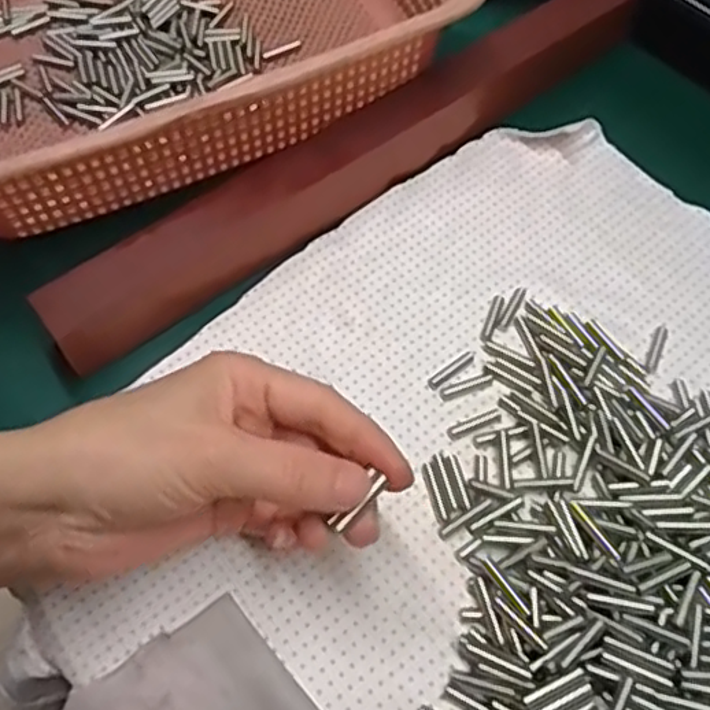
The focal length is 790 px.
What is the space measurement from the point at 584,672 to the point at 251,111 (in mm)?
256

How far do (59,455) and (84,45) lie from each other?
0.942 ft

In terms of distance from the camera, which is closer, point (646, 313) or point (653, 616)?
point (653, 616)

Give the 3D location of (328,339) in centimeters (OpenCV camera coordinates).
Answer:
(-1.2, -0.9, 35.3)

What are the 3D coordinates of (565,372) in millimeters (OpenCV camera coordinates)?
(89, 6, 338)

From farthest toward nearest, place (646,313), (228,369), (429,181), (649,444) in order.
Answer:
(429,181) > (646,313) > (649,444) > (228,369)

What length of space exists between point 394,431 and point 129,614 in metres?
0.121

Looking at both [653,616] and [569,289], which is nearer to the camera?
[653,616]

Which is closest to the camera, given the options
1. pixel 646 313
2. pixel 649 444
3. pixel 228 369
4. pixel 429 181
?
pixel 228 369

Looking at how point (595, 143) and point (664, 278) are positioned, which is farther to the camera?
point (595, 143)

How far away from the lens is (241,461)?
241mm

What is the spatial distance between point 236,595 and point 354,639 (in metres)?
0.045

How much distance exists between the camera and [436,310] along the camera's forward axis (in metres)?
0.360

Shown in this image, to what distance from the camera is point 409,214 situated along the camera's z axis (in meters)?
0.384

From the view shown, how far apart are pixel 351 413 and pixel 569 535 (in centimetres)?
9.7

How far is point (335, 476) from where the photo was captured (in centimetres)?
25.1

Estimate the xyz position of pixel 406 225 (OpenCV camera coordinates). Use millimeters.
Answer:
(25, -65, 380)

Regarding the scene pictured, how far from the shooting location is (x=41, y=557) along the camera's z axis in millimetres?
250

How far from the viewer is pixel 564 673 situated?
0.905 feet

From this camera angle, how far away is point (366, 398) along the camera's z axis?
13.37 inches

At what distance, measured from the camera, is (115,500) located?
237mm

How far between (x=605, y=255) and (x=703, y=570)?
0.147 m

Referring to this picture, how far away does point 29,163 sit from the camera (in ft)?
0.977
